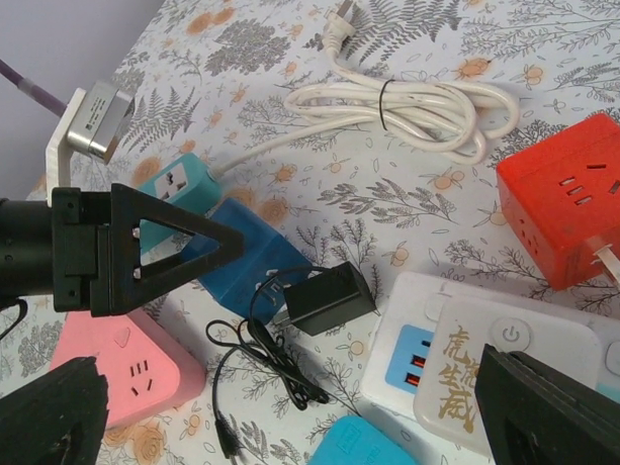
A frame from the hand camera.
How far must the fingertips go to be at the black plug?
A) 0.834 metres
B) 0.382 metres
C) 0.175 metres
C) 0.175 metres
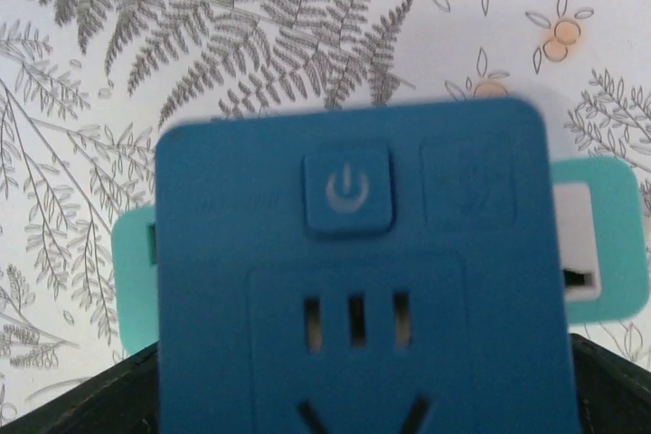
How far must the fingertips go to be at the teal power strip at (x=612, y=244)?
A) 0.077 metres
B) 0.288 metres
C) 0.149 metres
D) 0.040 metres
A) 0.077 metres
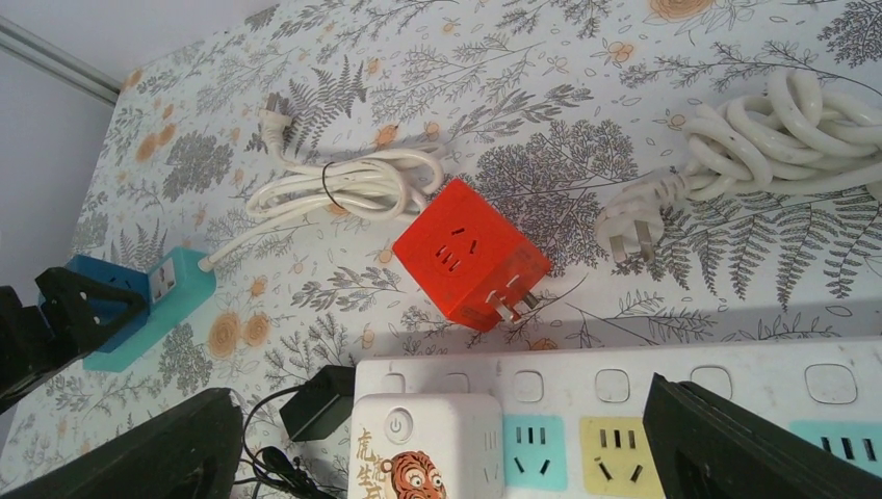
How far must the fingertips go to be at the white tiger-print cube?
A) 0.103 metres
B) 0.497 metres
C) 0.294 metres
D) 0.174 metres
A) 0.103 metres
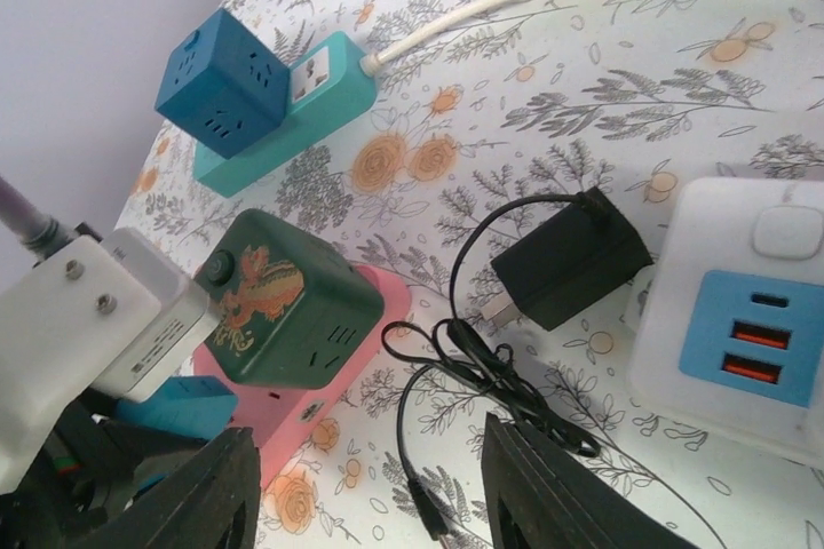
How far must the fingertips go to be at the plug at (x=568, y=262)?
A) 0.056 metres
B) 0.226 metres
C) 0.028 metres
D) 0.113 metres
D) 0.113 metres
